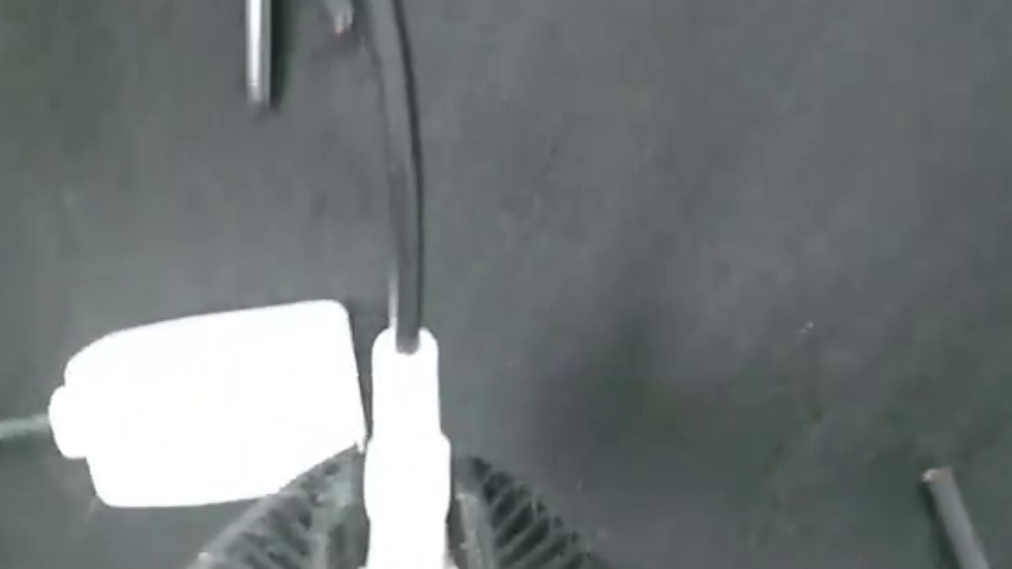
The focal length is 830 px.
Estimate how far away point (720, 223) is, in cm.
16.0
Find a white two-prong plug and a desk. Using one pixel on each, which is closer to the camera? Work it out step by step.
White two-prong plug: at (403, 511), depth ≈ 12.0 cm
Desk: at (750, 213), depth ≈ 16.0 cm
Depths: 12.0 < 16.0
Answer: white two-prong plug
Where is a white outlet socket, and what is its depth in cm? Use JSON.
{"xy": [208, 402], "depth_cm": 16.5}
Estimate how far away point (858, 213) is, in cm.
15.9
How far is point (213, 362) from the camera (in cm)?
16.4
